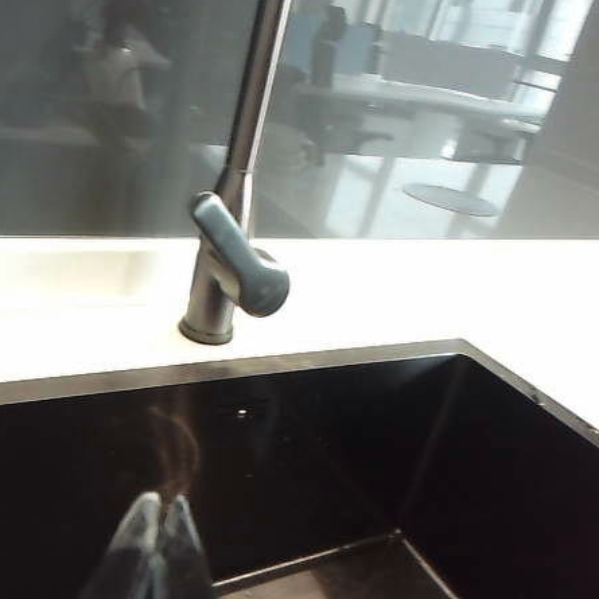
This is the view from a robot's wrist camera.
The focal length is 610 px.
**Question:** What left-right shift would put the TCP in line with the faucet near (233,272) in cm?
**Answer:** 1.4 cm right

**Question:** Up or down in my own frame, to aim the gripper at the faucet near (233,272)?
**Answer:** down

